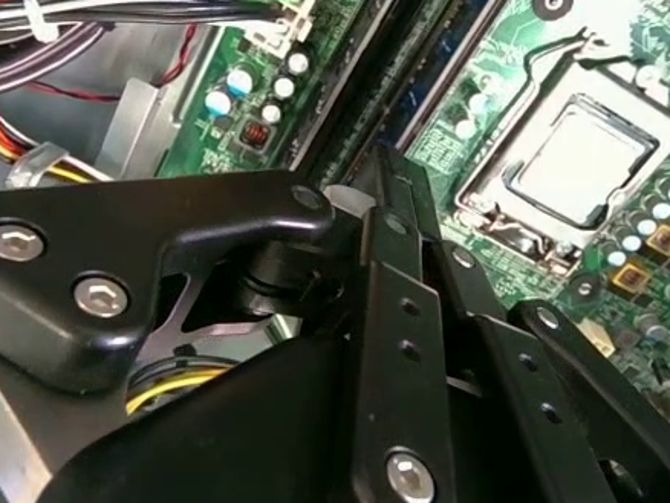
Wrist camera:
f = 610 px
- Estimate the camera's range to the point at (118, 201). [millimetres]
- ~92 millimetres
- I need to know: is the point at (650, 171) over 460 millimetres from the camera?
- No
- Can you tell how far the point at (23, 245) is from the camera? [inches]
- ~3.0 inches
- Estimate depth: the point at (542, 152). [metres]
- ~0.192 metres
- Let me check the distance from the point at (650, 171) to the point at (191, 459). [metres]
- ~0.181 metres
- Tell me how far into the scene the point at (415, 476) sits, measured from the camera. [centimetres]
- ~6.7 centimetres
